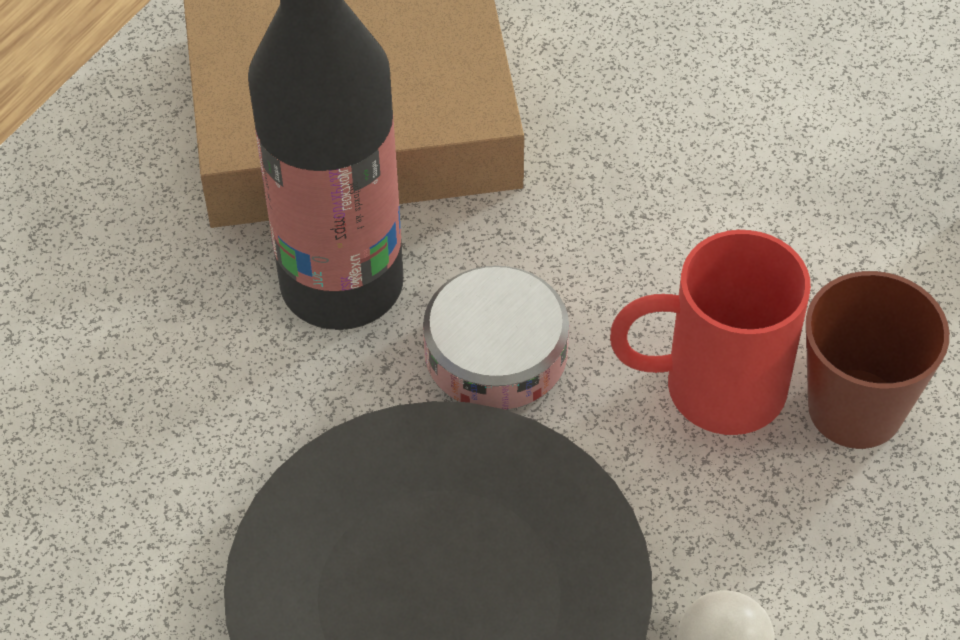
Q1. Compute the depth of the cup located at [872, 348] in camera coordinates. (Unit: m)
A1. 1.153 metres

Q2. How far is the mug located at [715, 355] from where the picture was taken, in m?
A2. 1.088 metres

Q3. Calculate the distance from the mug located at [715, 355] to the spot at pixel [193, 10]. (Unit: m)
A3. 0.423 metres

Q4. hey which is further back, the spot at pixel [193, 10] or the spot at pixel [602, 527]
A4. The spot at pixel [193, 10]

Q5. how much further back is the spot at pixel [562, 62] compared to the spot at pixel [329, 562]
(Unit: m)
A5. 0.217 metres

